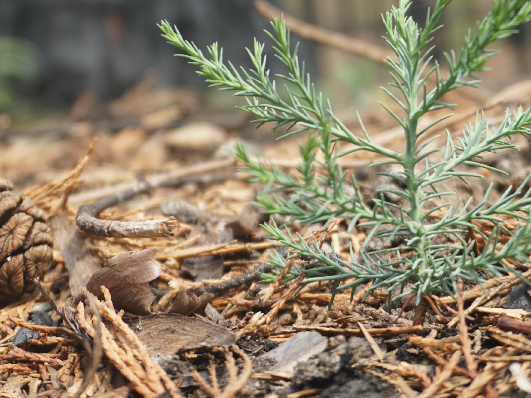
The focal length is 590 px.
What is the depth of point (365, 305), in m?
0.200
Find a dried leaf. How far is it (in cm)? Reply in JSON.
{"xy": [181, 333], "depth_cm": 18.8}
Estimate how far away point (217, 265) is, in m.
0.226
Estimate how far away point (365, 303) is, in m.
0.201
